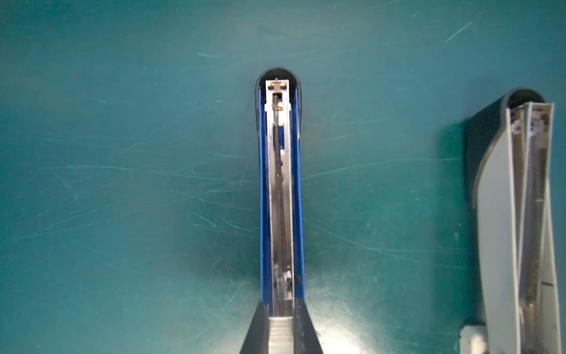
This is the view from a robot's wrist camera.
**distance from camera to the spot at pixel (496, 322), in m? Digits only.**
0.110

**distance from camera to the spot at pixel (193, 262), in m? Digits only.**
0.136

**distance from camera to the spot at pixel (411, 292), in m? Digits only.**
0.131

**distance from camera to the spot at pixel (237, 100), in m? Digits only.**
0.145

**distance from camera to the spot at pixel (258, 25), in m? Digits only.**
0.149

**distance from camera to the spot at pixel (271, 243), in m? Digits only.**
0.099

